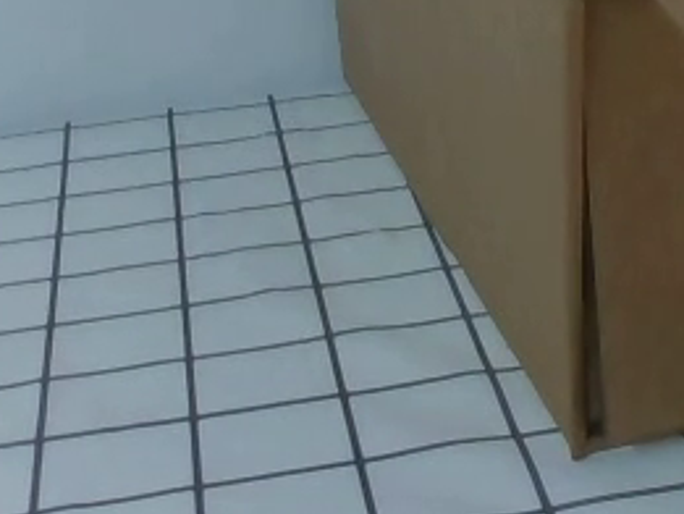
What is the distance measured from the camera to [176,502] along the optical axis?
44.0 cm

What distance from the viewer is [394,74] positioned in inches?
23.08

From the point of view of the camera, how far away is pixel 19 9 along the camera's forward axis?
66.7 cm

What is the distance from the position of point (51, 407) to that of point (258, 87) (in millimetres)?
249

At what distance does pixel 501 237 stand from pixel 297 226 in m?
0.135

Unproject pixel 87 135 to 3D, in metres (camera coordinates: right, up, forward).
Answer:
(-0.110, 0.053, 0.694)

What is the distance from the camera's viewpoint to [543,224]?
429 millimetres

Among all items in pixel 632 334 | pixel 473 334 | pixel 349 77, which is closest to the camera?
pixel 632 334

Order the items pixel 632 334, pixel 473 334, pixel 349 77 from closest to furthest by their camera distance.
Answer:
1. pixel 632 334
2. pixel 473 334
3. pixel 349 77

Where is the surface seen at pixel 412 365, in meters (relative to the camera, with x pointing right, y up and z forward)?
(0.022, -0.034, 0.495)

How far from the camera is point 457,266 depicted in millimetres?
550

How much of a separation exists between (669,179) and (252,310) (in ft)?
0.578

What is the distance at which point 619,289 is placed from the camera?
1.378 feet

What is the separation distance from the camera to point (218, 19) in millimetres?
684

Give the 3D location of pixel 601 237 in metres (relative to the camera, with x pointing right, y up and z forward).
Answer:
(0.068, 0.005, 0.412)

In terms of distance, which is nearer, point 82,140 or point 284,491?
point 284,491

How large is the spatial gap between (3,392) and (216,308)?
0.256 feet

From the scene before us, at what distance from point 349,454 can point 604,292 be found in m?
0.089

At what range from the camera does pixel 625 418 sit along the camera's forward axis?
439 millimetres

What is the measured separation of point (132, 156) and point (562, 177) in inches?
11.82

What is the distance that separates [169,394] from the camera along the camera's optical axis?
491mm

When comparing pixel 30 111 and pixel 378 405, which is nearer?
pixel 378 405

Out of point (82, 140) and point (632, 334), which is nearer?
point (632, 334)
